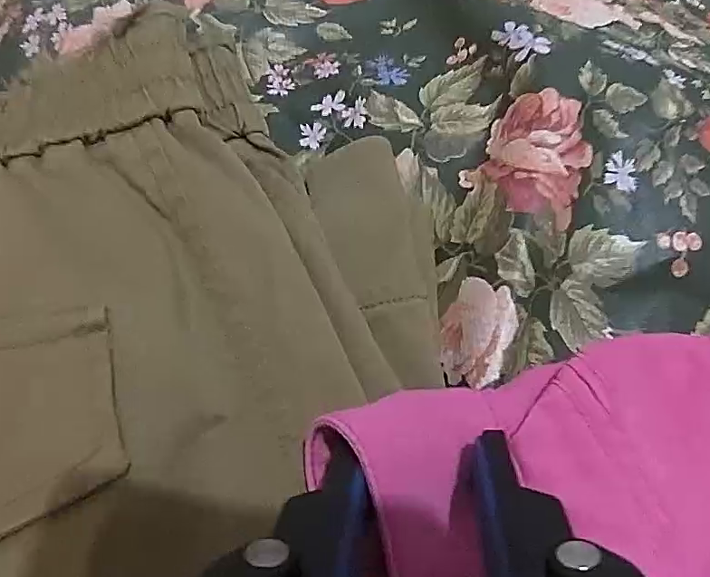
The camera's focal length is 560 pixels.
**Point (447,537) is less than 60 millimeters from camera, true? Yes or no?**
no

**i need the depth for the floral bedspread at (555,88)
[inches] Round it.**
7 inches, roughly.

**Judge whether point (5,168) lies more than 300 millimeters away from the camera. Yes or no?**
no

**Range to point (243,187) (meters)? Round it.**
Its depth is about 0.16 meters.

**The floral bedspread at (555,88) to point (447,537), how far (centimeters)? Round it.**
Roughly 16 centimeters in a straight line.

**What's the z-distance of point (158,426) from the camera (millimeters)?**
Around 115 millimeters.

